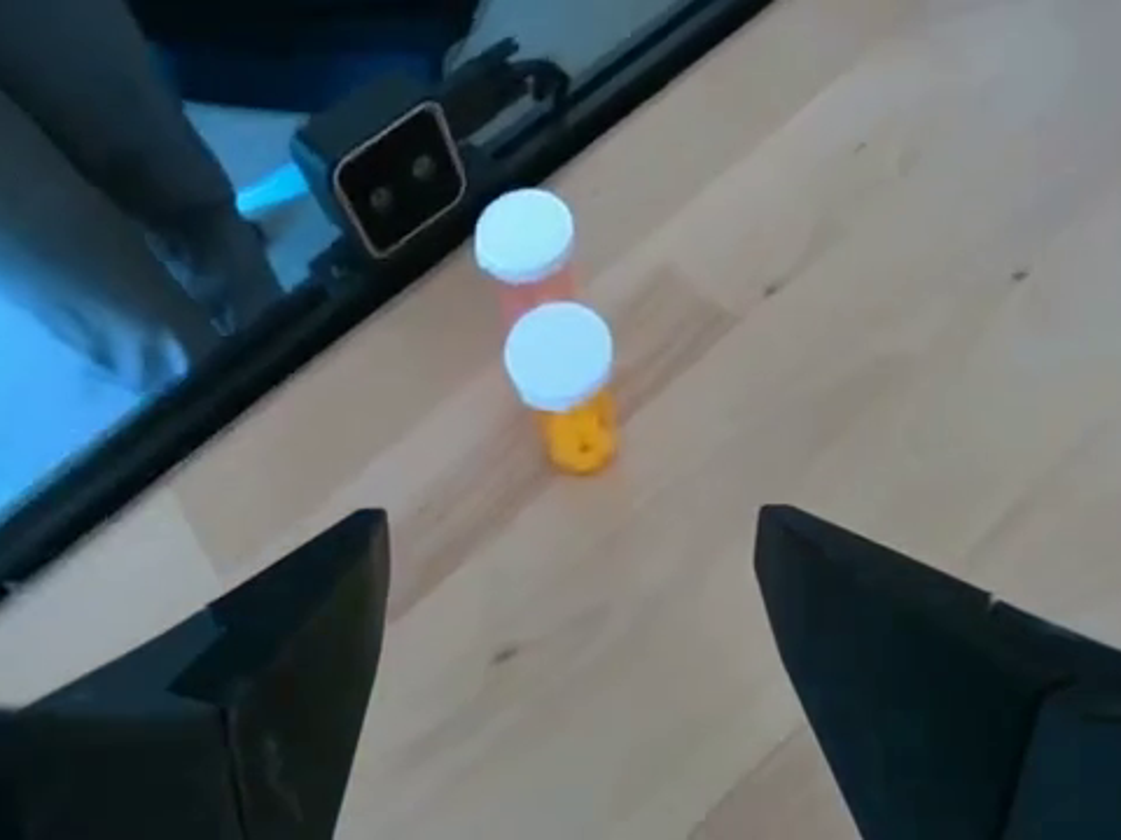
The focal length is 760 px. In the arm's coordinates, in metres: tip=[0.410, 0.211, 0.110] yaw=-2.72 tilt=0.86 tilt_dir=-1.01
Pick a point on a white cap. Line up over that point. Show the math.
White cap: pixel (556, 351)
Going straight down, the gripper lands at: (612, 677)
Offset right in the picture ≈ -0.008 m
Offset up in the picture ≈ 0.067 m
Picture right, in the arm's axes = (cos(yaw), sin(yaw)) = (cos(-2.72), sin(-2.72)) = (-0.912, -0.409)
Picture up, in the arm's axes = (-sin(yaw), cos(yaw)) = (0.409, -0.912)
Move = offset right × picture right + offset up × picture up = -0.008 × (-0.912, -0.409) + 0.067 × (0.409, -0.912) = (0.035, -0.058) m
Target = tip + move = (0.410, 0.211) + (0.035, -0.058) = (0.445, 0.153) m
Distance to move = √(0.035² + (-0.058)²) = 0.068 m
Lined up to begin with (within 0.02 m)? 0.068 ≥ 0.02, so no
